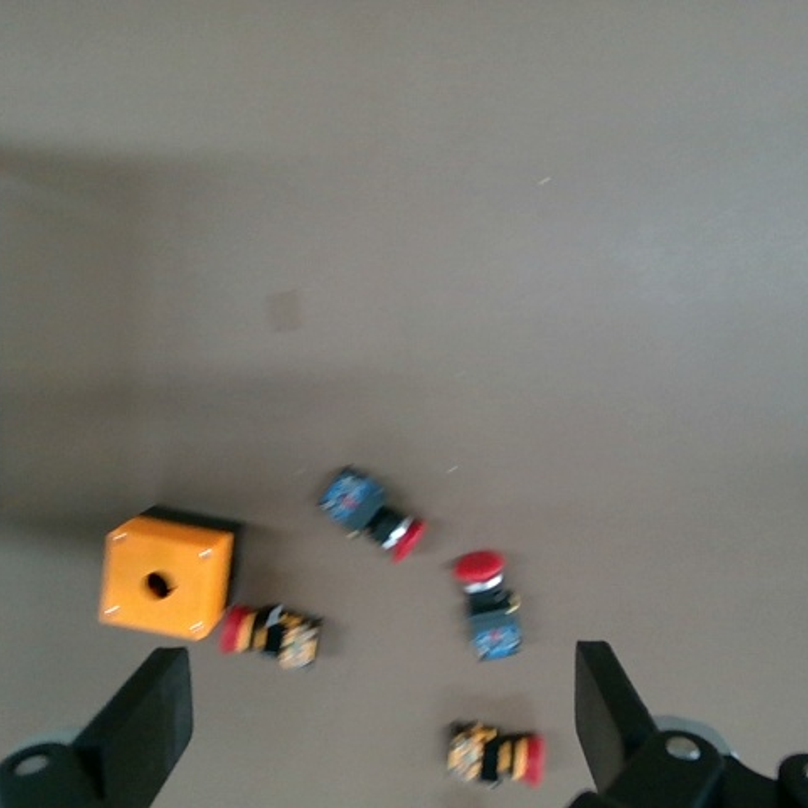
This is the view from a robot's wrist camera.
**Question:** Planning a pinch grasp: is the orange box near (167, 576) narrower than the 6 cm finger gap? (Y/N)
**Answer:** N

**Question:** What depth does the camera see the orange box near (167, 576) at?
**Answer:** about 47.8 cm

